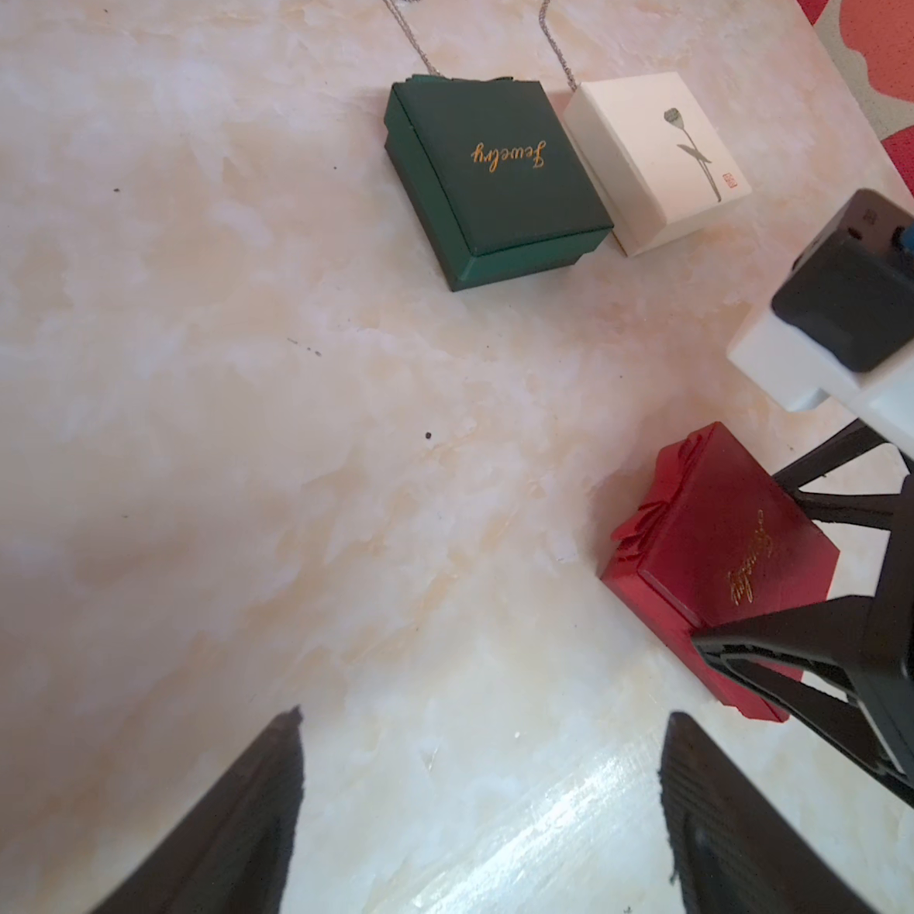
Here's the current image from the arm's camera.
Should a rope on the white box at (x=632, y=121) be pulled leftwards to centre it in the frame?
yes
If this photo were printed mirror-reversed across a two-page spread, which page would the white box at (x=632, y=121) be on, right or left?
left
